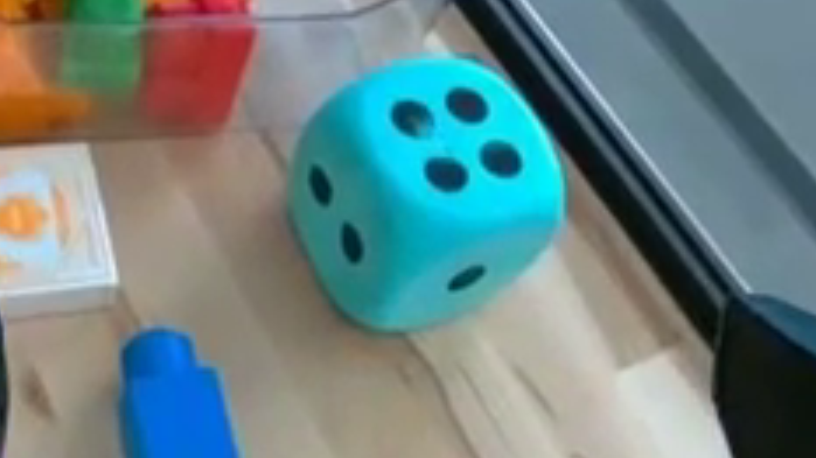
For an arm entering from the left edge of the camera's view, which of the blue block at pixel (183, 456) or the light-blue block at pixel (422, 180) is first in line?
The blue block.

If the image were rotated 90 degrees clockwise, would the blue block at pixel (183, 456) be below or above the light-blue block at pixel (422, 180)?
Above.

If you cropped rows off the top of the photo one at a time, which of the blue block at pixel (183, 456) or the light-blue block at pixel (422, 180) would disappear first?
The light-blue block.

